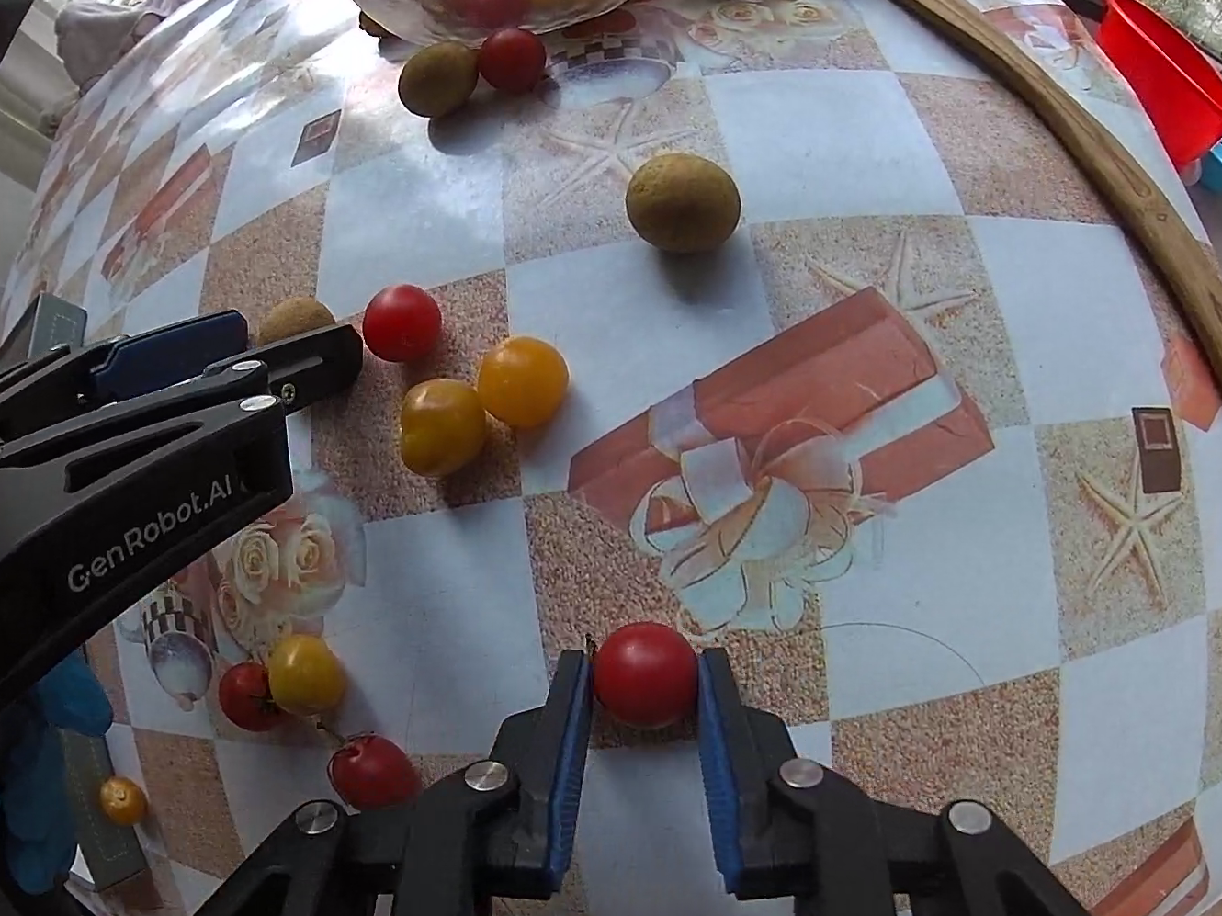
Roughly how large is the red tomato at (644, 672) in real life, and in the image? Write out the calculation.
Actual size ≈ 2.2 cm
Edge pixels: (644, 622), (644, 729)
Size in the image = 729 - 622 = 107 px
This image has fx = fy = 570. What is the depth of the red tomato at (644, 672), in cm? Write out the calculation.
Distance from the camera = focal length · actual size / size in the image = 570 · 2.2 / 107 = 11.7 cm
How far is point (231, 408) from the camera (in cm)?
7.9
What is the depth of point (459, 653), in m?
0.14
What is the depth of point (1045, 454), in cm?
12.0
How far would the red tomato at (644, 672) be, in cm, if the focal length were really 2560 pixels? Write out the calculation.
Distance from the camera = focal length · actual size / size in the image = 2560 · 2.2 / 107 = 52.6 cm
